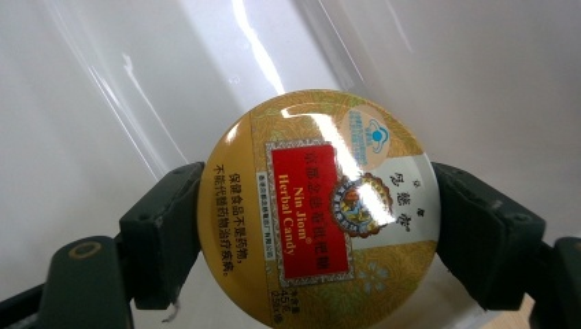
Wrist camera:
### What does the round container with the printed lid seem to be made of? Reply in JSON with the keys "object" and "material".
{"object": "round container", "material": "metal"}

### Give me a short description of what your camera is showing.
A round gold tin of Nin Jiom Herbal Candy is held between two black gripper fingers. Its lid has a red label and Chinese writing. Behind it is a shiny, pale surface with bright reflections.

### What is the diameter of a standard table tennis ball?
40 millimetres

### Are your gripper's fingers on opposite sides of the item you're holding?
Yes, one on each side.

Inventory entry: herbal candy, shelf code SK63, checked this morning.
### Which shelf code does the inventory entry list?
SK63

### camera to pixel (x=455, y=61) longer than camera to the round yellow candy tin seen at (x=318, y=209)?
yes

